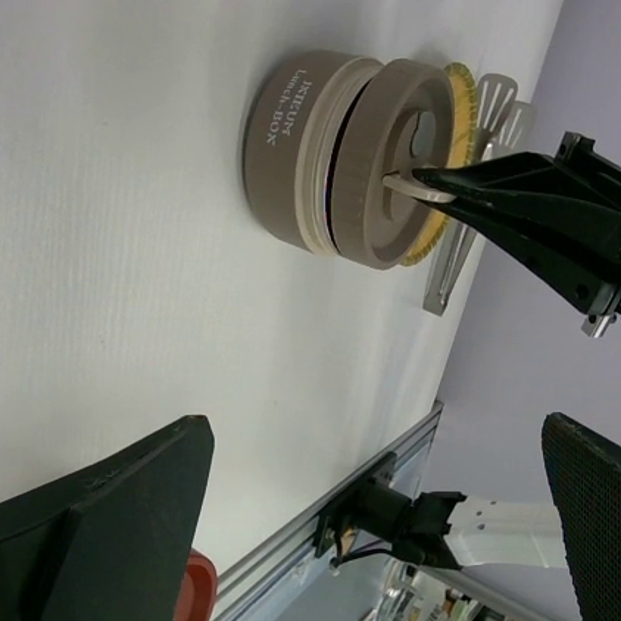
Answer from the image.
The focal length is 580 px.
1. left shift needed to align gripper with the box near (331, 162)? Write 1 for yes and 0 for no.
1
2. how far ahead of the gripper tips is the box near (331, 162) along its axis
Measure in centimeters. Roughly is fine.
About 18 centimeters.
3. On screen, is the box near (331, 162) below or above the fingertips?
Above.
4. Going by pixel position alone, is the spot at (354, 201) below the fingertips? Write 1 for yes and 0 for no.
0.
